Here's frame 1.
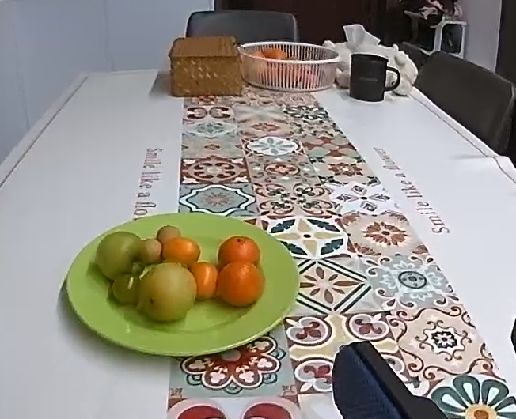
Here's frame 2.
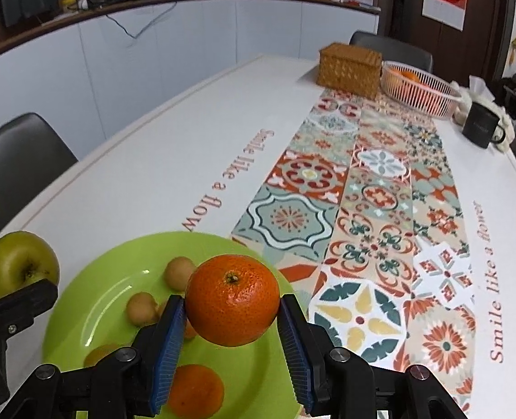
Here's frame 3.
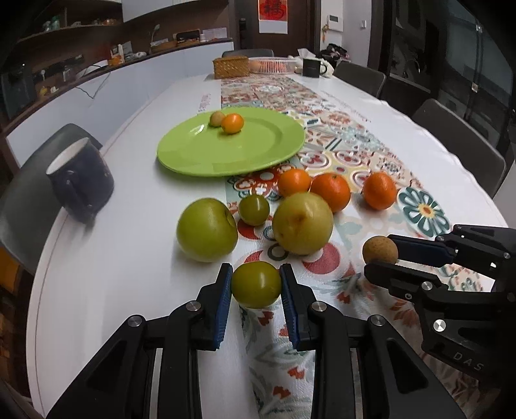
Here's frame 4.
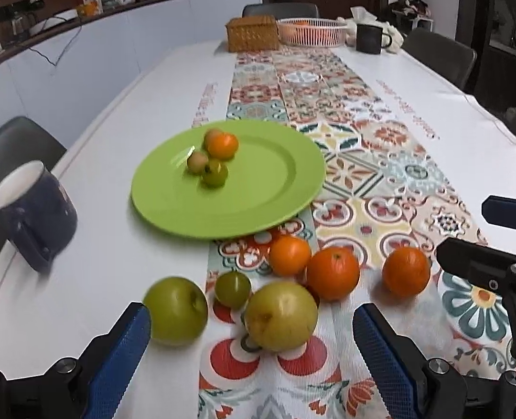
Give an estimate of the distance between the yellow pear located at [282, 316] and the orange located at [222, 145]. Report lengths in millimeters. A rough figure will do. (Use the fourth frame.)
233 mm
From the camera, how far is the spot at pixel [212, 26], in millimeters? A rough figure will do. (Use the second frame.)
1329 mm
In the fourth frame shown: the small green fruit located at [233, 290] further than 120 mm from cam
yep
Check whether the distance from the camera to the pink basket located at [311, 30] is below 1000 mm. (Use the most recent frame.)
yep
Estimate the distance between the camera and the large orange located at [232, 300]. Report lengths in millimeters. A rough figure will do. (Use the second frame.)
105 mm
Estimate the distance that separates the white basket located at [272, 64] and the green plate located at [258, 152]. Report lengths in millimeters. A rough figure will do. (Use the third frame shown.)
782 mm
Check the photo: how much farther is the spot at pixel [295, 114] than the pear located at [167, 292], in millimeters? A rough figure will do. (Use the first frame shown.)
557 mm
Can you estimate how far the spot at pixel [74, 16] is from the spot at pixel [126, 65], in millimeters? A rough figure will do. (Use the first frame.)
328 mm
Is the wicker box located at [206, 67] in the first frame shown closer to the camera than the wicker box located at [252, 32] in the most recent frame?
nope
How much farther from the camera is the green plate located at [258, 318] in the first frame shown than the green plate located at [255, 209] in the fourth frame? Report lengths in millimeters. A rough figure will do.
128 mm
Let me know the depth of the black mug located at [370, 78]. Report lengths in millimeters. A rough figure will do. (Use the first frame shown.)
1054 mm
